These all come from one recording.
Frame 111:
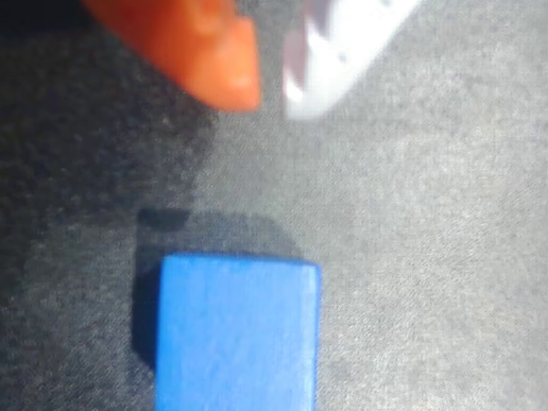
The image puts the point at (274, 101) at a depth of 162 millimetres.
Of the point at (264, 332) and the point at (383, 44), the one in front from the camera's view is the point at (264, 332).
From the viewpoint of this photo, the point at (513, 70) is 167 millimetres away.
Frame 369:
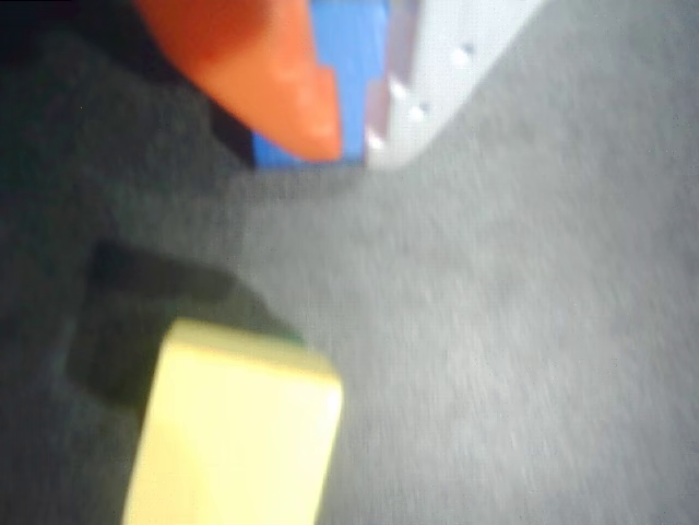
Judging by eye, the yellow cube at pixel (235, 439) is 83 millimetres from the camera.
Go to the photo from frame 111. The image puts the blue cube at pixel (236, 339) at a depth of 126 millimetres.
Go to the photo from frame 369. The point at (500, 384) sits 118 millimetres from the camera.
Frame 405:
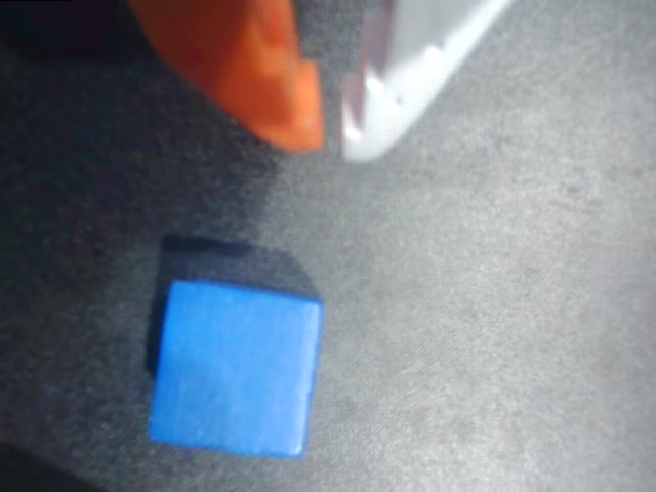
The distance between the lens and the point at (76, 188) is 151 millimetres.
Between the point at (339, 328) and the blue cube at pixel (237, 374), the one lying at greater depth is the point at (339, 328).
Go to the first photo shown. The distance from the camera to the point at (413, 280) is 158 millimetres.
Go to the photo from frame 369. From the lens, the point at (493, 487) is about 117 millimetres away.
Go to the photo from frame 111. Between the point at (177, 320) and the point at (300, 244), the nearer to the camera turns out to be the point at (177, 320).
